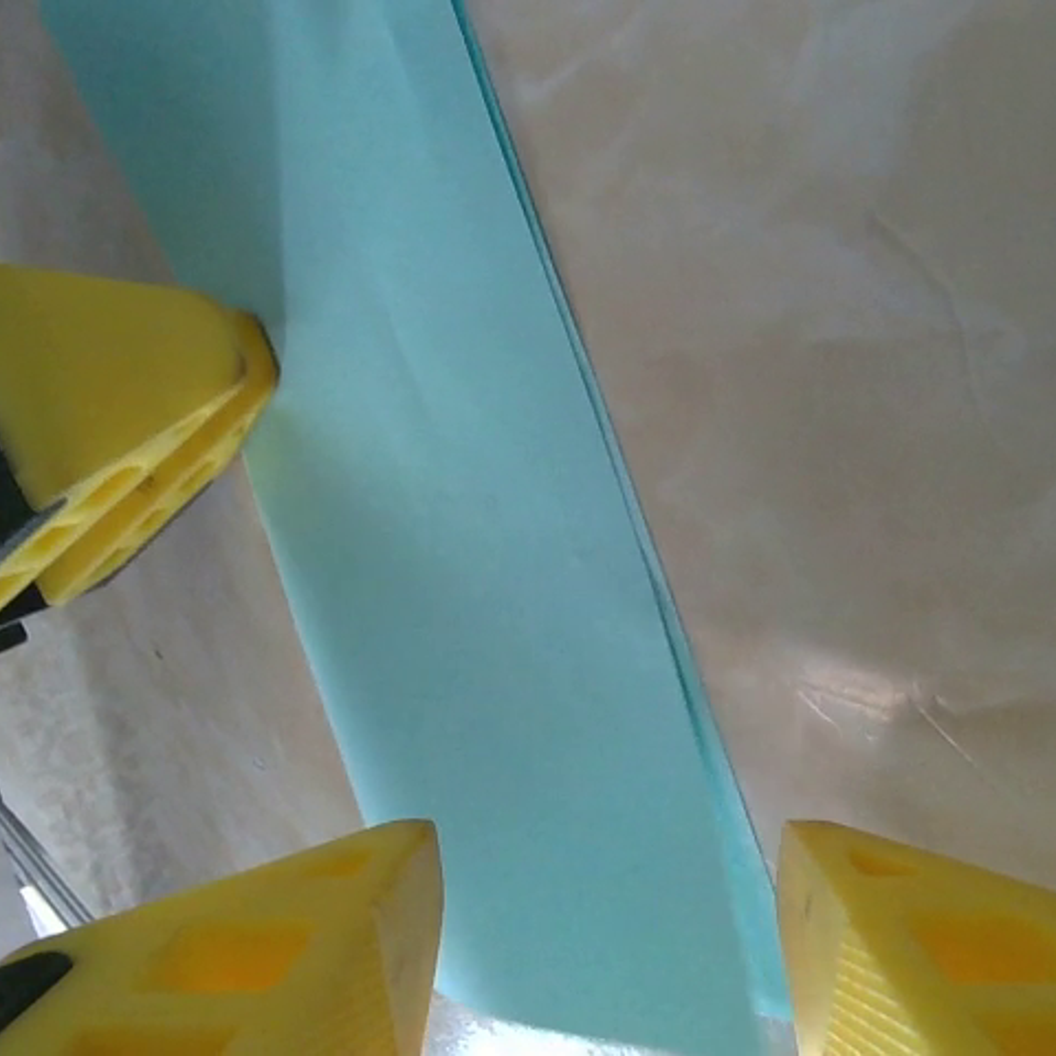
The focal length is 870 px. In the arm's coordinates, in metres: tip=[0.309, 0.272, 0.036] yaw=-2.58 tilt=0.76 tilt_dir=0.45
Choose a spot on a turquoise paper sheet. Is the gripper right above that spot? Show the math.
Turquoise paper sheet: at (309, 148)
Where the gripper would land: (742, 763)
Gap right in the picture: about -0.082 m
Gap up in the picture: about 0.075 m
Picture right, in the arm's axes = (cos(yaw), sin(yaw)) = (cos(-2.58), sin(-2.58)) = (-0.846, -0.533)
Picture up, in the arm's axes = (-sin(yaw), cos(yaw)) = (0.533, -0.846)
Move = gap right * picture right + gap up * picture up = -0.082 * (-0.846, -0.533) + 0.075 * (0.533, -0.846) = (0.109, -0.020) m
Target = tip + move = (0.309, 0.272) + (0.109, -0.020) = (0.418, 0.252) m
Length of the move = sqrt(0.109^2 + (-0.020)^2) = 0.111 m
Lined up (within 0.02 m)? 0.111 >= 0.02, so no
